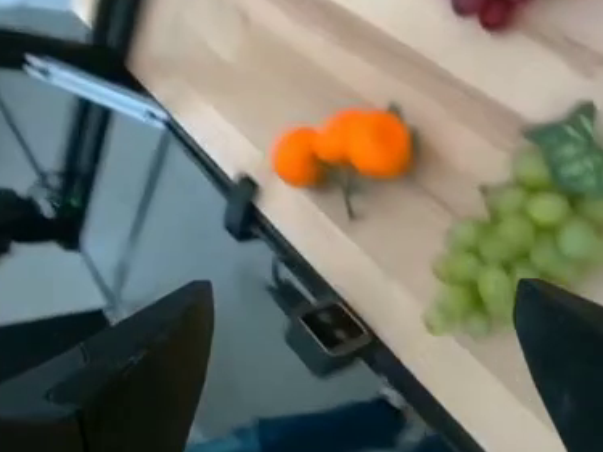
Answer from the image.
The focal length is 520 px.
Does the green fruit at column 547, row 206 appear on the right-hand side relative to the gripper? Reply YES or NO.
YES
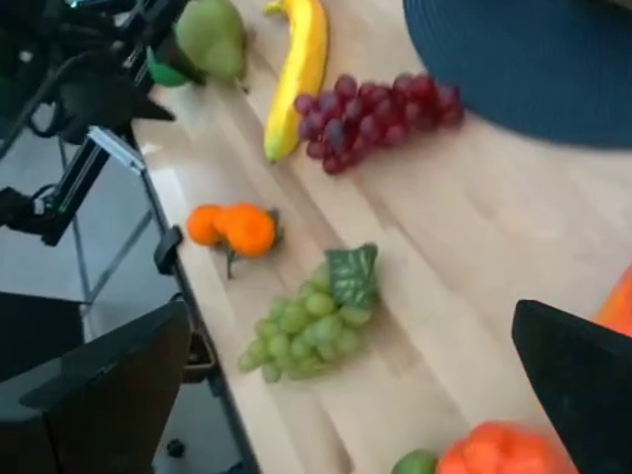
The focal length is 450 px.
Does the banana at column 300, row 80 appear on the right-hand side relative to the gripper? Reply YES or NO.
NO
